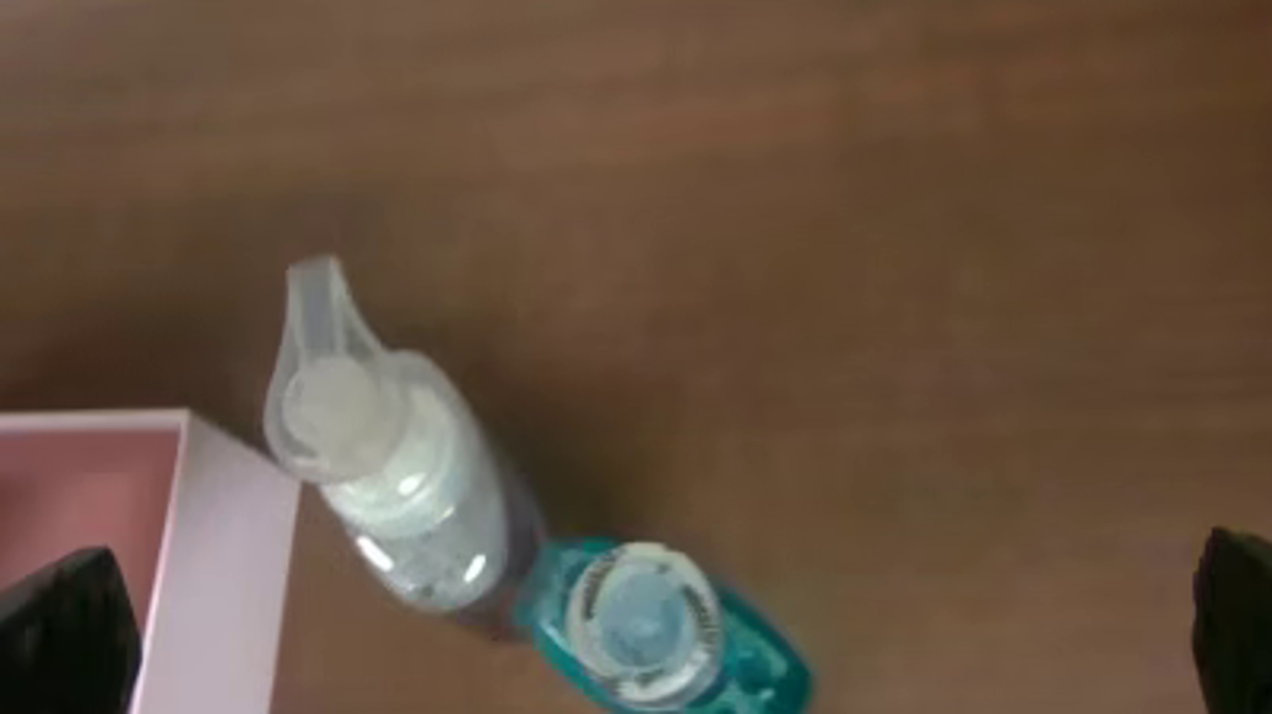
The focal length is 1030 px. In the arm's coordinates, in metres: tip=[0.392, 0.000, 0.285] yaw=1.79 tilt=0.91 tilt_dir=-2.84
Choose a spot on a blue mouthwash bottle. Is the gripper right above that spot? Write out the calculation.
Blue mouthwash bottle: pixel (651, 639)
Spot straight below the gripper: (694, 690)
Offset right in the picture ≈ -0.008 m
Offset up in the picture ≈ 0.010 m
Picture right, in the arm's axes = (cos(yaw), sin(yaw)) = (cos(1.79), sin(1.79)) = (-0.217, 0.976)
Picture up, in the arm's axes = (-sin(yaw), cos(yaw)) = (-0.976, -0.217)
Move = offset right × picture right + offset up × picture up = -0.008 × (-0.217, 0.976) + 0.010 × (-0.976, -0.217) = (-0.008, -0.010) m
New position = tip + move = (0.392, 0.000) + (-0.008, -0.010) = (0.384, -0.010) m
Distance to move = √((-0.008)² + (-0.010)²) = 0.013 m
Lined up (within 0.02 m)? 0.013 < 0.02, so yes
